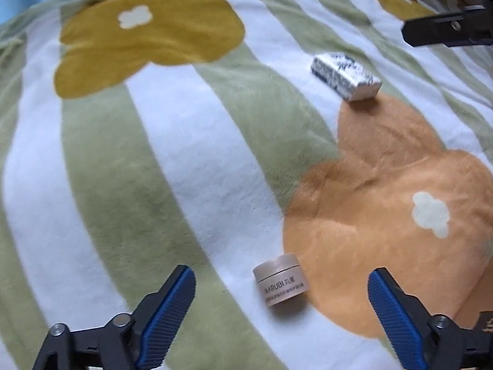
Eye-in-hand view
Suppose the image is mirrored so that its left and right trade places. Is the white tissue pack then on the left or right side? left
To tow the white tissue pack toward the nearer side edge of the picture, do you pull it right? yes
